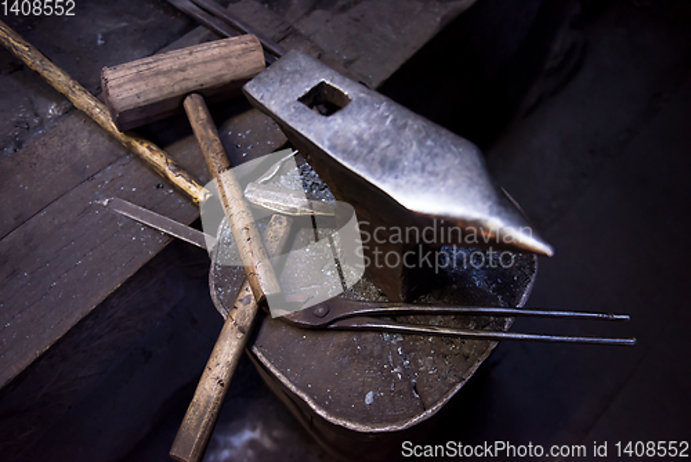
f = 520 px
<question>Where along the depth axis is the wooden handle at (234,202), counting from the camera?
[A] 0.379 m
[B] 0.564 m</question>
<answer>B</answer>
